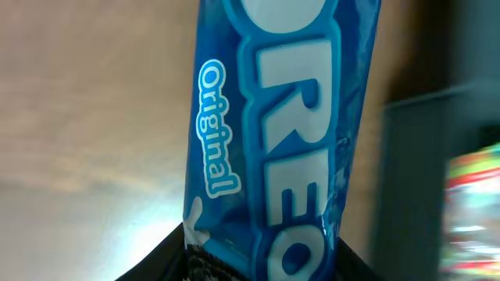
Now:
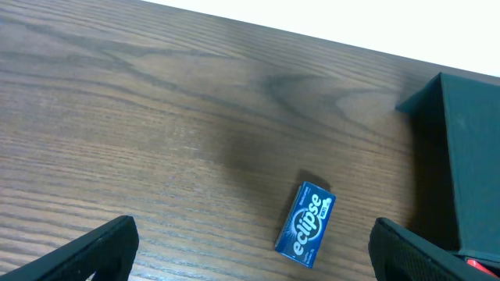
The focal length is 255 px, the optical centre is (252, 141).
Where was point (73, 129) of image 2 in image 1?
out of view
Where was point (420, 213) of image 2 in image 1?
[406, 67]
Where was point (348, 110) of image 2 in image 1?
out of view
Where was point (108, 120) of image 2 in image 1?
out of view
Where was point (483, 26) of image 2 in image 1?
out of view
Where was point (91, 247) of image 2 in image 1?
on the gripper
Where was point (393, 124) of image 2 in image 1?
out of view
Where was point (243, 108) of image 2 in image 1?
out of view
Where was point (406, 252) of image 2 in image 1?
on the gripper
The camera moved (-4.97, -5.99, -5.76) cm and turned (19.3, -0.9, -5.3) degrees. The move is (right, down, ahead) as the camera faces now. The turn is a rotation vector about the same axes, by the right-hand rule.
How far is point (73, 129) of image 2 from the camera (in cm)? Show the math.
Match in image 1: out of view, so can't triangulate
Depth by eye ≈ 27.9 cm
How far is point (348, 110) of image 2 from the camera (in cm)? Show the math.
Match in image 1: out of view, so can't triangulate
Depth by eye ≈ 33.3 cm
